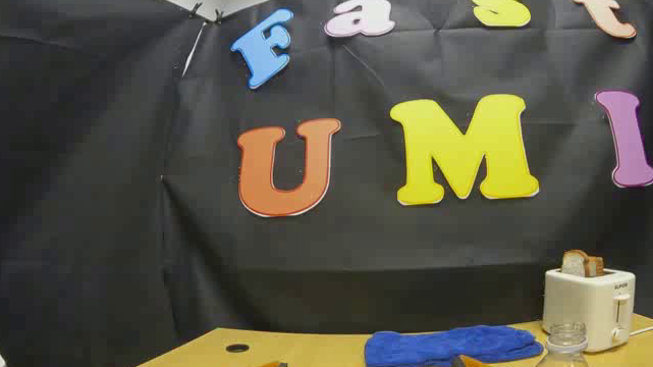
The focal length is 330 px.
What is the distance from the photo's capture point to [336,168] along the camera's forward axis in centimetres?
82.3

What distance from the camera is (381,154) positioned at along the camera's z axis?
31.19 inches

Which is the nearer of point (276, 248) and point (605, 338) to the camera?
point (605, 338)

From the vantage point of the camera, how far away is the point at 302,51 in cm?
97.6

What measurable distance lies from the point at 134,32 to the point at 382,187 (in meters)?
1.08

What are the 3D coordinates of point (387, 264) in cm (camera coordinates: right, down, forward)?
(13.8, 20.8, 70.8)

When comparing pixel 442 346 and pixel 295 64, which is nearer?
pixel 442 346

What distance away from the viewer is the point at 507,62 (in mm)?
730

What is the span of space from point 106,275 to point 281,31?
102.6cm

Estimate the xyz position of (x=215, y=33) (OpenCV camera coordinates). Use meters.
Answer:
(-0.457, -0.697, 1.133)

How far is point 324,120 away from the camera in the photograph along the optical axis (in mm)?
882

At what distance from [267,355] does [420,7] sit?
45.34 inches

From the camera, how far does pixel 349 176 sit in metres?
0.80

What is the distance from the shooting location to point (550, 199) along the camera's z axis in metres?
0.62

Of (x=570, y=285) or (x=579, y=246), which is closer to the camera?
(x=570, y=285)

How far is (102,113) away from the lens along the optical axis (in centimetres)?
80.4

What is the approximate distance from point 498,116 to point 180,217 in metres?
0.94

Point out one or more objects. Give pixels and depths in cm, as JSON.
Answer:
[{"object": "folded blue towel", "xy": [451, 347], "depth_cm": 49.2}, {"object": "white toaster", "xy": [590, 306], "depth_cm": 37.0}]
